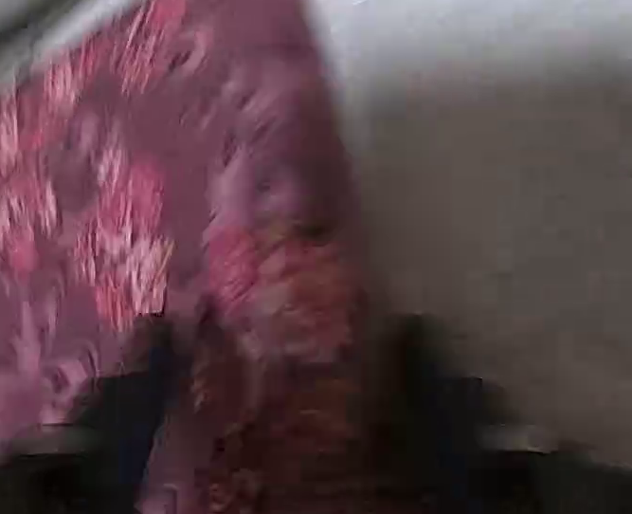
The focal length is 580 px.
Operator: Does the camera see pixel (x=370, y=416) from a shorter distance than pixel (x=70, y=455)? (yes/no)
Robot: no
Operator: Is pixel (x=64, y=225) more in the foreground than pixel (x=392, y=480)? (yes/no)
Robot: no
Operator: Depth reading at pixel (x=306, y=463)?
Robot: From where the picture was taken, pixel (x=306, y=463) is about 123 mm away.
